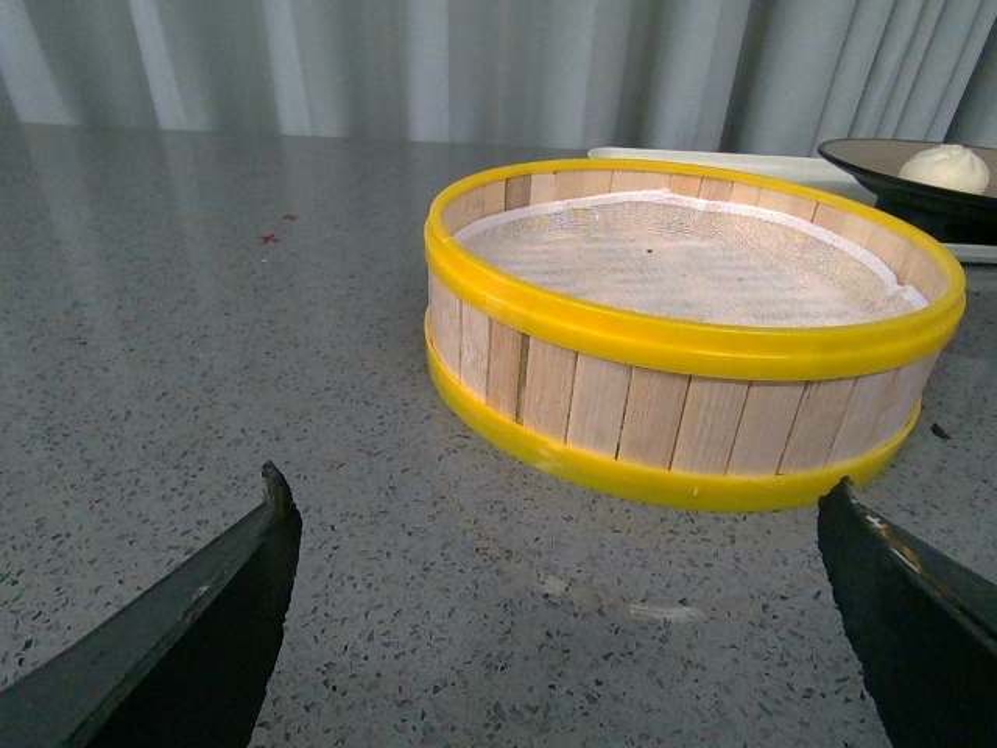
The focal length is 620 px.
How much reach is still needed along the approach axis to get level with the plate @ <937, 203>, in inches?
about 12.7 inches
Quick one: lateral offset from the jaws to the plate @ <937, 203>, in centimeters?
27.3 centimeters to the right
